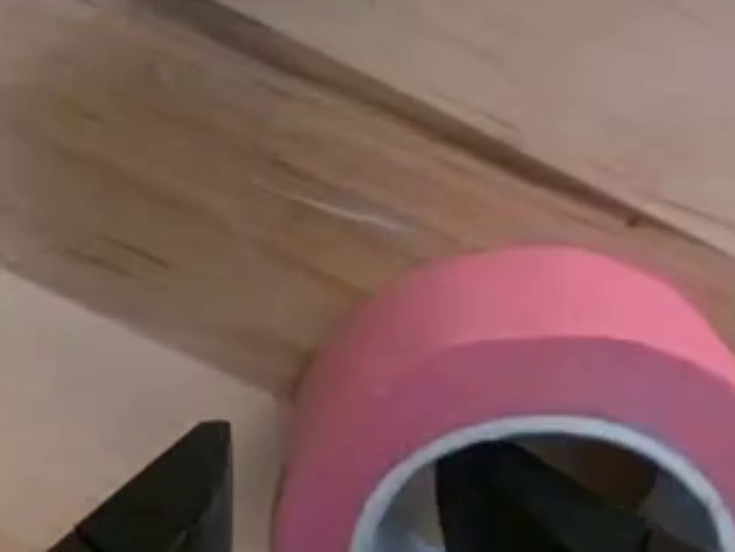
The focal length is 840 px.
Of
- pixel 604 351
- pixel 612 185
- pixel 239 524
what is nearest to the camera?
pixel 604 351

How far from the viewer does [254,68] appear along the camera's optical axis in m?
0.103

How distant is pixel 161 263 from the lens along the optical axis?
113mm

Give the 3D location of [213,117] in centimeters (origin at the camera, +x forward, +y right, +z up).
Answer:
(10.5, -2.0, 2.0)

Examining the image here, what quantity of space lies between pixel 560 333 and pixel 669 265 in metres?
0.030

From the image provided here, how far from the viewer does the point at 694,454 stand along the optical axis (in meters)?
0.090

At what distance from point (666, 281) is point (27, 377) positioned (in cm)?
9.0

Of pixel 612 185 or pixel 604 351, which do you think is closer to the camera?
pixel 604 351

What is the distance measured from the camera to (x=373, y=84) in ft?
0.338

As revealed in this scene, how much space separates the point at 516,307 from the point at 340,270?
2.9 centimetres

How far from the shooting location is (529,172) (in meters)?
0.106

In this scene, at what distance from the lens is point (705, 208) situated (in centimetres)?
10.7

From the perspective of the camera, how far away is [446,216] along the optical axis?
10.9 centimetres

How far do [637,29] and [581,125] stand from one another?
0.012 m

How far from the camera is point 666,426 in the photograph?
0.089 meters

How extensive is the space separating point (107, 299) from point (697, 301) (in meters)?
0.078

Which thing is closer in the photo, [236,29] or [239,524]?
[236,29]

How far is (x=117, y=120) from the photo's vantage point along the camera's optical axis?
106 mm

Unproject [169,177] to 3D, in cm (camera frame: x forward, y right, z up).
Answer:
(10.8, -2.6, 1.3)

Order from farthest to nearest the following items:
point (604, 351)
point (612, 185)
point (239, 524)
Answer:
1. point (239, 524)
2. point (612, 185)
3. point (604, 351)

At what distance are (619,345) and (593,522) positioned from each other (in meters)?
0.018

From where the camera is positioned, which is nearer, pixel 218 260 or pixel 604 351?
pixel 604 351

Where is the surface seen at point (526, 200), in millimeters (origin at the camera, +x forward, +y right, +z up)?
(107, 19, 9)
